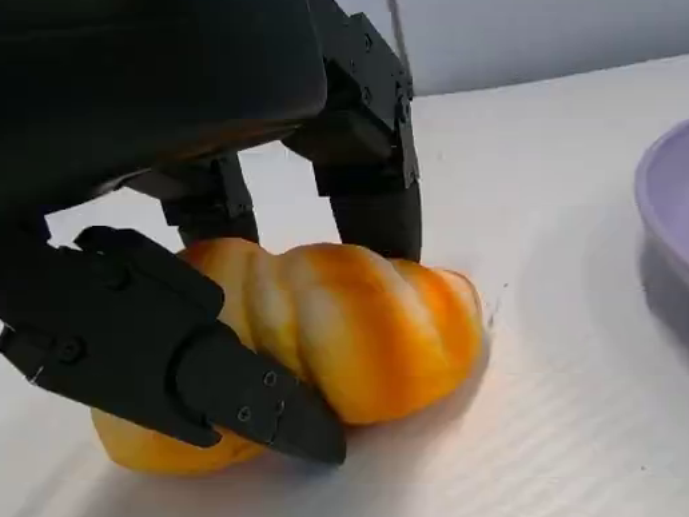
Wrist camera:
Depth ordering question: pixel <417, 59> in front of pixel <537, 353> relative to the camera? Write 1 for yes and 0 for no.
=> 0
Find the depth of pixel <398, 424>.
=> 13.5 centimeters
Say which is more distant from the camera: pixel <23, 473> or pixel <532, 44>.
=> pixel <532, 44>
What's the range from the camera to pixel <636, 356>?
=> 13.4 centimeters
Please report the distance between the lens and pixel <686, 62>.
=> 33.4 centimeters
